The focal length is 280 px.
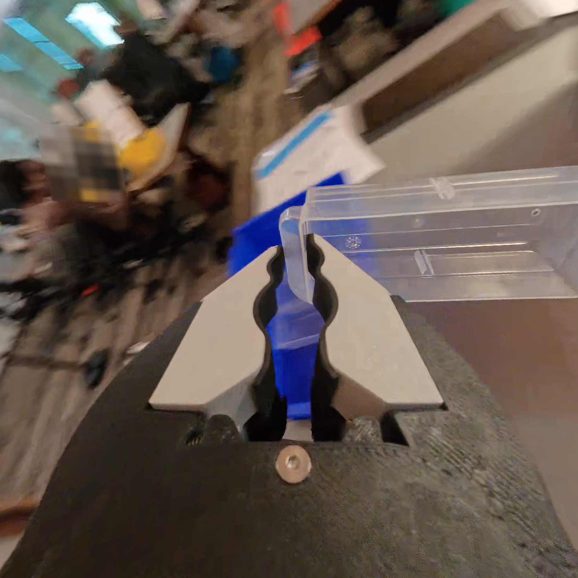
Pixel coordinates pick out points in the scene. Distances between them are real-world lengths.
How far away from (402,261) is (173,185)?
2501 mm

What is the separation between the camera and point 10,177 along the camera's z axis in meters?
1.39

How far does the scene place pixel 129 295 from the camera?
10.000ft

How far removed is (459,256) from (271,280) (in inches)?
4.92

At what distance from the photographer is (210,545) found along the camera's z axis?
4.4 cm

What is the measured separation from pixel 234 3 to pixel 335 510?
6.59 m

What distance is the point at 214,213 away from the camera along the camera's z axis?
2.60 metres

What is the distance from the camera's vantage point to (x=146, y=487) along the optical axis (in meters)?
0.05

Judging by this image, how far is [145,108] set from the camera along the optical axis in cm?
355.0

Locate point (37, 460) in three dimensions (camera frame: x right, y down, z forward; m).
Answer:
(-2.534, 1.705, 3.009)

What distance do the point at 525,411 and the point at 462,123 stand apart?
0.38m

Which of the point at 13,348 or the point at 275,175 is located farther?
the point at 13,348

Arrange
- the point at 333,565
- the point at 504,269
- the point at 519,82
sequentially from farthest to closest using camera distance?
1. the point at 519,82
2. the point at 504,269
3. the point at 333,565

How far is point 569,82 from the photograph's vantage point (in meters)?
0.33

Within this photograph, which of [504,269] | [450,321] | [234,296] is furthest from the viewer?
[450,321]

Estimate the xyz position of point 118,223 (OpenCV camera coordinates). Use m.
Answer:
(-1.102, -0.437, 1.823)

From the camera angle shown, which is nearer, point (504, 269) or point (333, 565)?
point (333, 565)

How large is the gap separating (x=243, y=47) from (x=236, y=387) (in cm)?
488.5

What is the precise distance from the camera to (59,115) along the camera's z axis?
177.14 inches

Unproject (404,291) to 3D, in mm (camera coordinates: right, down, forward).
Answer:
(67, 1, 164)

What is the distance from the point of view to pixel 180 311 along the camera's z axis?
2332mm

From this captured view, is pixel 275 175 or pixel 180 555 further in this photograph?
pixel 275 175

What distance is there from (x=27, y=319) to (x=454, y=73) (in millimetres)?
4764
